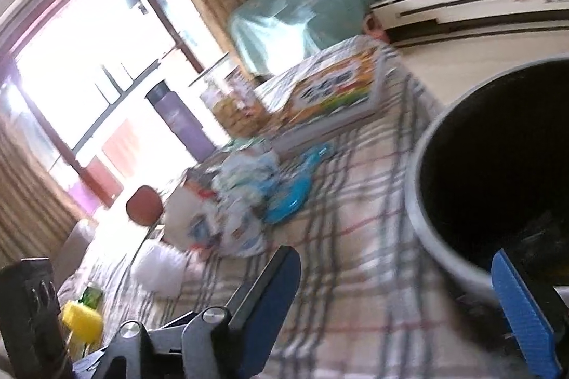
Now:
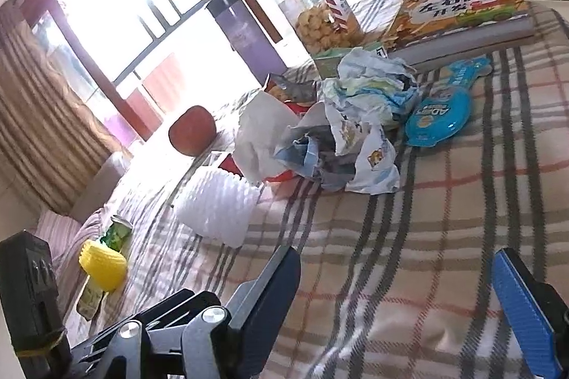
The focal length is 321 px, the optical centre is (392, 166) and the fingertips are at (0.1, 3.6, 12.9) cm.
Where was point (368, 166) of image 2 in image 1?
[232, 240]
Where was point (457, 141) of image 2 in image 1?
[296, 215]
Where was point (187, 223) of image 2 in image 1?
[143, 282]
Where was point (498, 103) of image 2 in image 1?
[327, 183]
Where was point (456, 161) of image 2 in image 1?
[293, 230]
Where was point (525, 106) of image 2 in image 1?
[340, 185]
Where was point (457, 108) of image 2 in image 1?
[296, 191]
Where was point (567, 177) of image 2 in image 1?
[350, 239]
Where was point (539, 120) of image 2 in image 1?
[344, 196]
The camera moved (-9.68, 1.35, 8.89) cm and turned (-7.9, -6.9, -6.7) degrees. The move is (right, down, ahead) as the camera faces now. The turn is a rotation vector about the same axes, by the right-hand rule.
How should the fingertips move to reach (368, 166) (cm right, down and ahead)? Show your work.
In image 1: (232, 240)
Lens distortion: too large to triangulate
Depth ≈ 17.5 cm
Right of the camera = (x - centre x) × depth / focal length = (368 - 392) × 17.5 / 321 = -1.3 cm
Down from the camera = (y - centre y) × depth / focal length = (166 - 166) × 17.5 / 321 = 0.0 cm
Offset = (right, down, depth) - fingertips = (-1.3, 0.0, 17.5) - (0.1, 3.6, 12.9) = (-1.4, -3.6, 4.6) cm
Is that point where the fingertips would close? no
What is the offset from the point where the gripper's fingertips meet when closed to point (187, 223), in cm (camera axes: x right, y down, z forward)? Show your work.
In image 1: (143, 282)
Lens distortion: too large to triangulate
Depth ≈ 22.5 cm
Right of the camera ≈ -17.1 cm
Down from the camera ≈ 4.8 cm
Offset = (right, down, depth) - fingertips = (-17.1, 4.8, 22.5) - (0.1, 3.6, 12.9) = (-17.2, 1.2, 9.6) cm
Is that point where the fingertips would close? no
